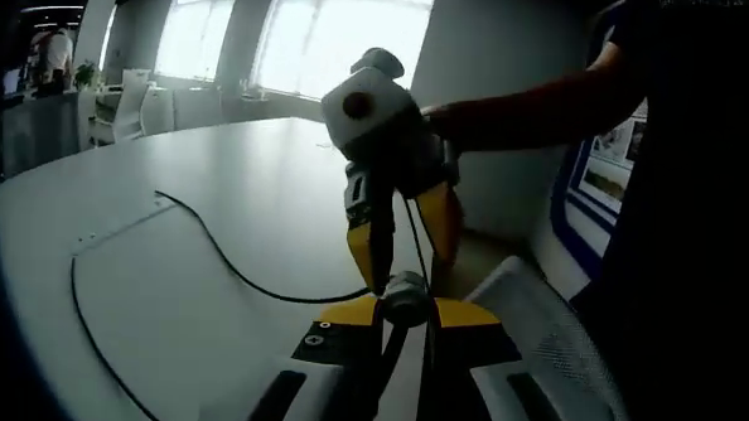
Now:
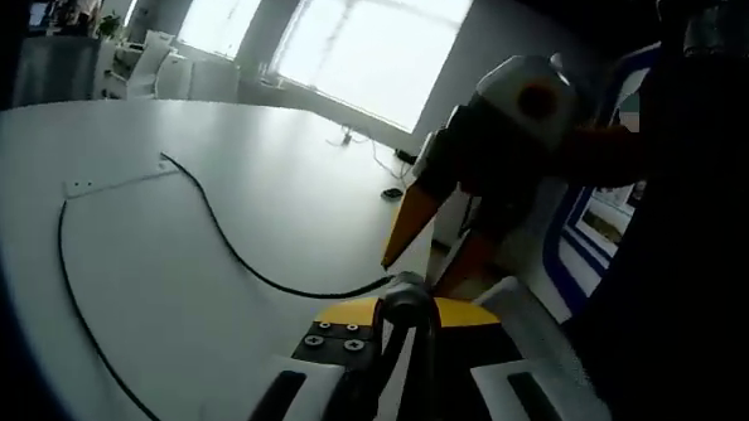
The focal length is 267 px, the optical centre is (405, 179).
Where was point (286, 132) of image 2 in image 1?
[275, 144]
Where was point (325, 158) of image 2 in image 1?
[318, 161]
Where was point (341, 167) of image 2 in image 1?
[334, 166]
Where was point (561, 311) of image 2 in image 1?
[576, 278]
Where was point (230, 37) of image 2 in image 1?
[206, 59]
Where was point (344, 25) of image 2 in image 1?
[316, 26]
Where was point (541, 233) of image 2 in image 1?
[546, 200]
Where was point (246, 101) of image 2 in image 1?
[232, 120]
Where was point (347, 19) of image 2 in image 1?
[318, 20]
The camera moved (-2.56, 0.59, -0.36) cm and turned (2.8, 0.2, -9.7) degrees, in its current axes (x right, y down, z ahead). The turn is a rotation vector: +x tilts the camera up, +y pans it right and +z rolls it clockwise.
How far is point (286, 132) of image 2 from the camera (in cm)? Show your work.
Match in image 1: (275, 144)
Lens distortion: too large to triangulate
Depth by eye ≈ 114.6 cm
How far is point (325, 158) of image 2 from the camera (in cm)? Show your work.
Match in image 1: (318, 161)
Lens distortion: small
Without the rotation = (318, 161) rotated by (-2.8, -0.2, 9.7) degrees = (320, 160)
Shift in x = 320 − 325 = -5 px, too small to triangulate
Depth by eye ≈ 104.8 cm
